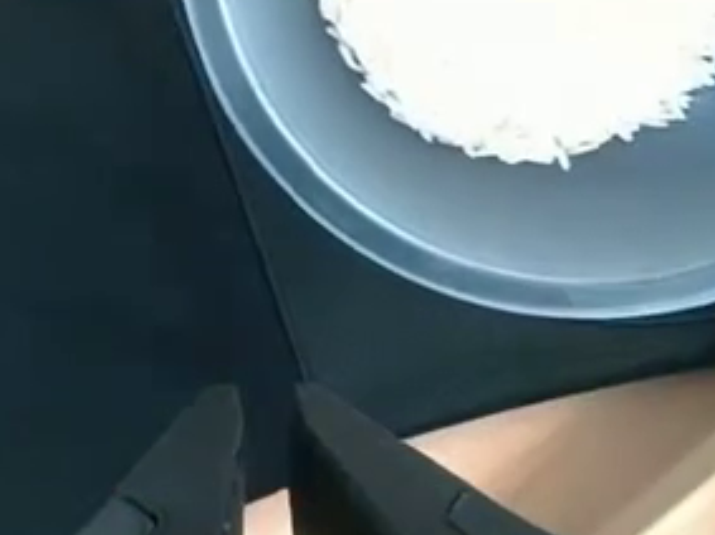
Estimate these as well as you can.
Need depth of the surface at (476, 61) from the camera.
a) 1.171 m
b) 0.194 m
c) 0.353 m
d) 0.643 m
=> b
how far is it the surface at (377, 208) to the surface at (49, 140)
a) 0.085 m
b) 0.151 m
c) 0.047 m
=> a
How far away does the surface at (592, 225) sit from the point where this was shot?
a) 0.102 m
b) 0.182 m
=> b
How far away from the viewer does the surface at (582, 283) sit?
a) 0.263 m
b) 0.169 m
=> b
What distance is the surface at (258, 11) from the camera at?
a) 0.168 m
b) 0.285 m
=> a
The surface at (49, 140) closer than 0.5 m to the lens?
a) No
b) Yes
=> b
